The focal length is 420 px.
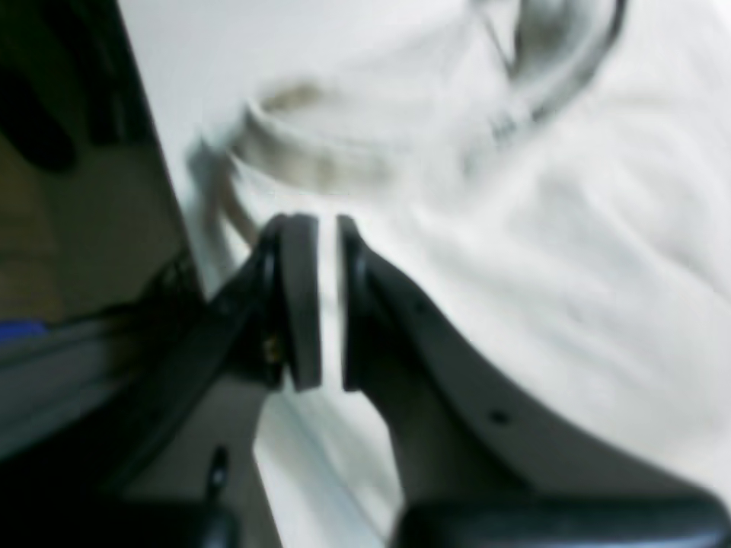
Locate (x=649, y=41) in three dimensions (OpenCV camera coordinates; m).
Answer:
(0.119, -0.098, 0.186)

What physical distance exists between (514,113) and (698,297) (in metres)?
0.115

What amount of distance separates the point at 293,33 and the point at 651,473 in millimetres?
183

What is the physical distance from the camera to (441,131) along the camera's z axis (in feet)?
0.552

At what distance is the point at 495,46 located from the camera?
0.181m

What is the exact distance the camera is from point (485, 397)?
0.063 m

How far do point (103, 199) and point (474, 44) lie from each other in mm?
875

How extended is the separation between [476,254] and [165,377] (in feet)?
0.418

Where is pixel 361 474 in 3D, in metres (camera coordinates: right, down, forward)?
(-0.002, 0.087, 0.180)

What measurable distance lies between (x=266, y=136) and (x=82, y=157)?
0.879 metres

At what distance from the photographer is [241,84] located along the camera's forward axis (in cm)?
16.8

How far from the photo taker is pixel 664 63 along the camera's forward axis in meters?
0.189

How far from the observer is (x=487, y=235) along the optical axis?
167 millimetres

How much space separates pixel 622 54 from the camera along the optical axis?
18.4 centimetres

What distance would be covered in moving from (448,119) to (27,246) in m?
0.975

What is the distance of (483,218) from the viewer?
0.549 feet

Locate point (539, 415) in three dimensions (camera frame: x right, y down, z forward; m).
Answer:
(0.024, 0.020, 0.061)

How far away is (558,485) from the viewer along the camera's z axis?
0.048 meters
